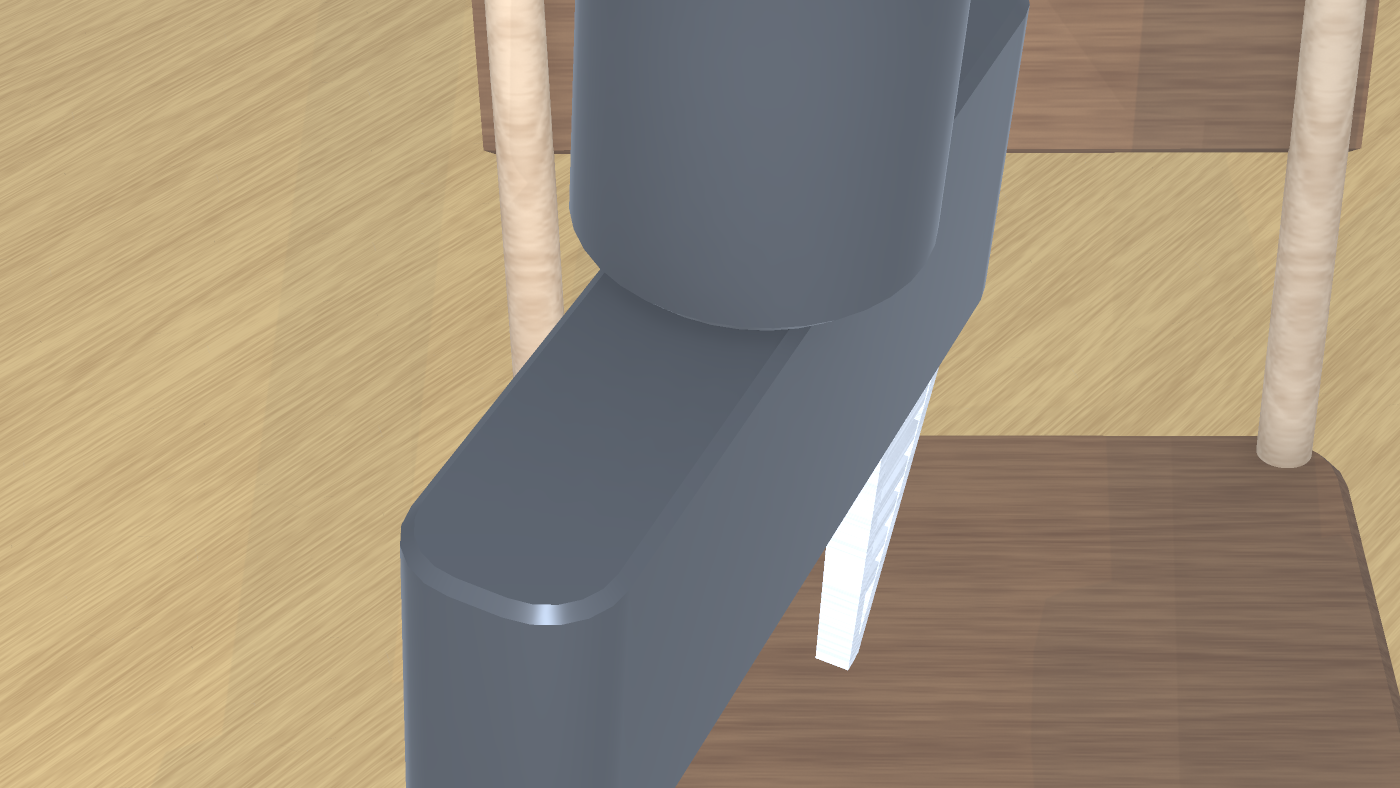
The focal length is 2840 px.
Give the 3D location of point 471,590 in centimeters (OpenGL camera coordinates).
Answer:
(-2.5, -2.1, -31.0)

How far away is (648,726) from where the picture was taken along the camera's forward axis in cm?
33.9

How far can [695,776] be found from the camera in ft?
4.160

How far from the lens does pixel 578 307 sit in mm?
346

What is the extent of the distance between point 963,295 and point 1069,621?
3.103 ft

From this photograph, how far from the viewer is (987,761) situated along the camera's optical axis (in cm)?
127.1

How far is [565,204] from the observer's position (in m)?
2.572

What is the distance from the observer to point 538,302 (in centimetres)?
140.6

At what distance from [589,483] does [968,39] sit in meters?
0.103

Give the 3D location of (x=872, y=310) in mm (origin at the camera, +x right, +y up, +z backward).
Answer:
(23, 11, -374)

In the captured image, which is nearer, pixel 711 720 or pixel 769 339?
pixel 769 339

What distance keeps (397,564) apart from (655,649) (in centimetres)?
183.0

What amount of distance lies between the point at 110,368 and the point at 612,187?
82.36 inches

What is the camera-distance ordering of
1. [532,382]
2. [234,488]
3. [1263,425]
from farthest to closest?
[234,488] → [1263,425] → [532,382]

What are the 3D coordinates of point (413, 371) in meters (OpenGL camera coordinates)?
(-0.238, 0.019, -2.357)

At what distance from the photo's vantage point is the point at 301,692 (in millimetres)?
2026

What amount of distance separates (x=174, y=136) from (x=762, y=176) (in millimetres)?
2431

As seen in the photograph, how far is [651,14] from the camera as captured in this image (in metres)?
0.316

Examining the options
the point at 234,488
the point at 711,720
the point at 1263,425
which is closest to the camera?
the point at 711,720

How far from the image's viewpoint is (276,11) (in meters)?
2.901

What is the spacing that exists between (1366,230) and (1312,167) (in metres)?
1.193

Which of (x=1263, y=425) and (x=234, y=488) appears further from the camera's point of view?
(x=234, y=488)

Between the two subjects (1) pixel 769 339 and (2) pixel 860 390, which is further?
(2) pixel 860 390
